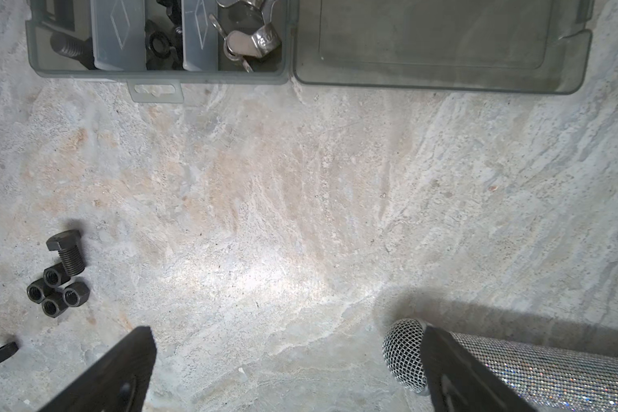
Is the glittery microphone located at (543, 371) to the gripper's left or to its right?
right
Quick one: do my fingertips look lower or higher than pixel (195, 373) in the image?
higher
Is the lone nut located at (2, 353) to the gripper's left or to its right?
left
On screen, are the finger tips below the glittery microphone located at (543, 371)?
no
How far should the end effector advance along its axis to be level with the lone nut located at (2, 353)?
13.3 centimeters
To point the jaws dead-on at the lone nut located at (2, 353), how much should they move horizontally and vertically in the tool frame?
left 31.1 centimeters and down 20.2 centimeters
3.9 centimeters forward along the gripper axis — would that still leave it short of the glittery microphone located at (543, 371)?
yes
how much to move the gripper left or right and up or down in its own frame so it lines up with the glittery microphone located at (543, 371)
right 19.2 centimeters and down 11.6 centimeters
